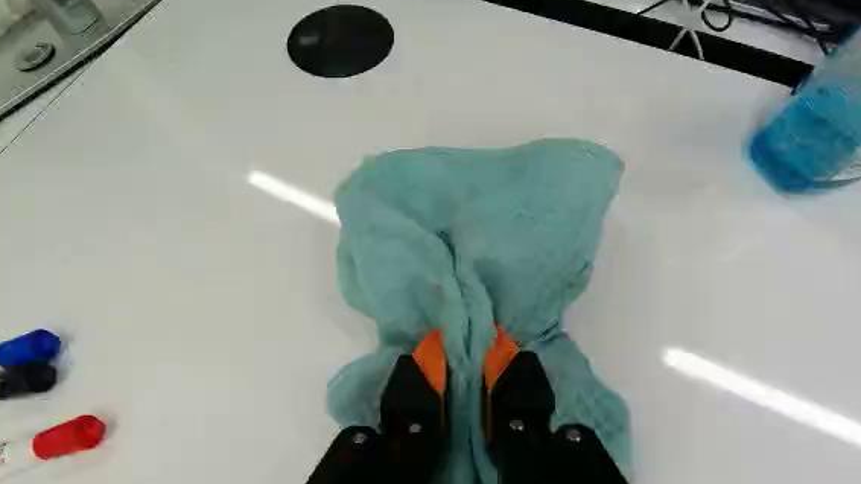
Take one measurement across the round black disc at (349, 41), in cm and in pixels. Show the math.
Physical span ≈ 9.0 cm
Opposite edges: (288, 41), (393, 41)
Span in the image = 393 − 288 = 105 px
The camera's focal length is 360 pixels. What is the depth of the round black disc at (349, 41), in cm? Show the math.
Depth = focal length × physical span / span in the image = 360 × 9.0 / 105 = 30.9 cm
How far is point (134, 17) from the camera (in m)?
0.384
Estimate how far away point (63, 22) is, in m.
0.362
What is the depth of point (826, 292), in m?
0.225
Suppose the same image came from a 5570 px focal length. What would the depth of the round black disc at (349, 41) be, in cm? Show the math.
Depth = focal length × physical span / span in the image = 5570 × 9.0 / 105 = 477.4 cm
